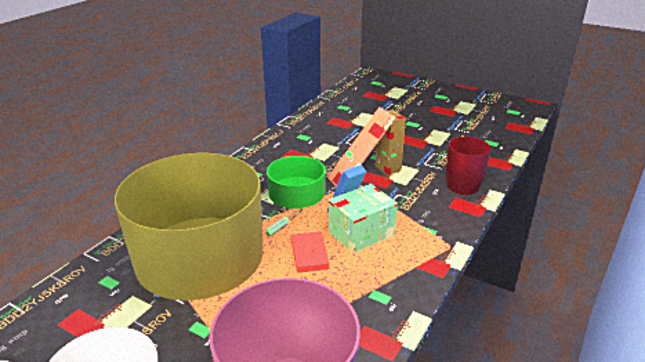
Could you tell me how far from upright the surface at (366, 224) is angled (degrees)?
about 1°
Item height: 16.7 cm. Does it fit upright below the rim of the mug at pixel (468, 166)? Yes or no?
no
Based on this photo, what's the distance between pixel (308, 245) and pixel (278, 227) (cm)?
about 8.3 cm
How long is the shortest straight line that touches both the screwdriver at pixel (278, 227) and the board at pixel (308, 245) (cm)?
about 3.2 cm
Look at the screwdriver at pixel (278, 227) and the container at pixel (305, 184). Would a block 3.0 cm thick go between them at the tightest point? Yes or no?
no
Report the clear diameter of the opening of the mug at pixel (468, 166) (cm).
about 7.8 cm
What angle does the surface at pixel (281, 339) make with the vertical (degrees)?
about 46°
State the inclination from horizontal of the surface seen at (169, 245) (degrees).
about 89°
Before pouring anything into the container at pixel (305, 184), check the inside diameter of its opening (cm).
about 11.7 cm
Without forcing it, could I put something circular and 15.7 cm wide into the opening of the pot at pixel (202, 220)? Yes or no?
yes
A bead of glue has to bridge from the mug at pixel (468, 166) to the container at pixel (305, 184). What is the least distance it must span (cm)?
about 26.0 cm
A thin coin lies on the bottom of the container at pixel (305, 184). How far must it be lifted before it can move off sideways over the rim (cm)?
about 5.1 cm
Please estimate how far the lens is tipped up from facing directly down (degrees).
about 58°
